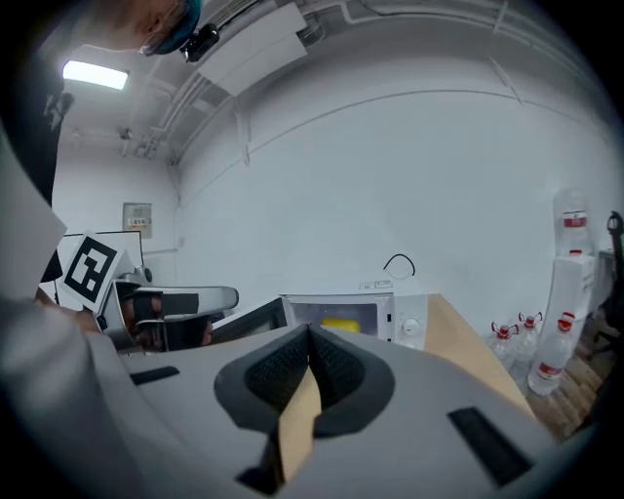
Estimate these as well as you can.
Prompt: Give me the range from the camera to the surface at x=178, y=229. Use centimetres. Tell me briefly.
Response: It's 179.9cm away.

Prompt: Measure how far the surface at x=178, y=229 and the surface at x=291, y=168 are from each other. Use centimetres. Tell me briefly.
Response: approx 207.6cm

Prompt: What's the distance from my viewpoint to the surface at x=222, y=260 (centimetres)? Tell me briefly.
Response: About 141.7cm.

Prompt: what depth is the surface at x=268, y=233 at
Use centimetres. Tell me briefly.
Response: Around 113.0cm.

Prompt: When you look at this picture and think about how far things are from the camera, which would you say is nearer, the surface at x=422, y=167 or the surface at x=291, y=168? Tell me briefly.
Response: The surface at x=422, y=167 is the nearer one.

Prompt: Depth estimate for the surface at x=442, y=255, please. Use centimetres. Tell me briefly.
Response: Its depth is about 67.7cm.

Prompt: If you stretched a string from the surface at x=392, y=123 straight to the surface at x=268, y=233, how long would it be (centimetres)? Tell me briefly.
Response: I get 117.6cm.

